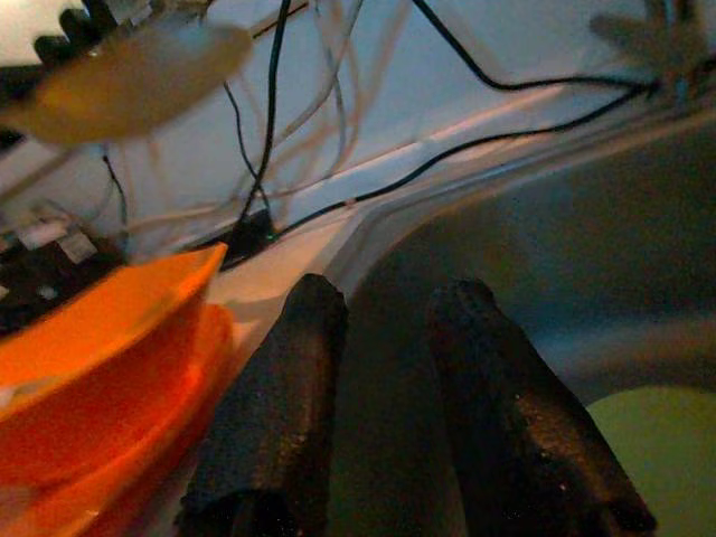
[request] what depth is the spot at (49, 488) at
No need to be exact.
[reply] 8 inches
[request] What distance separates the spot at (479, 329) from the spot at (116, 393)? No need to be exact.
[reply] 7 inches
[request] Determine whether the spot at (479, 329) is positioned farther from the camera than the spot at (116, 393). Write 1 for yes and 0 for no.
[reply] 0
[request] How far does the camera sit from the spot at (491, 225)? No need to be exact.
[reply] 14 inches
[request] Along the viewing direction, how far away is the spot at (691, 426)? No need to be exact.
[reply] 11 inches
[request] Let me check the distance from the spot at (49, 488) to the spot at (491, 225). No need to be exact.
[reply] 13 inches
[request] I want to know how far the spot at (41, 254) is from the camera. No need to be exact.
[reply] 23 inches
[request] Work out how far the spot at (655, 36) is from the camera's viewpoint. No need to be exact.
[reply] 11 inches
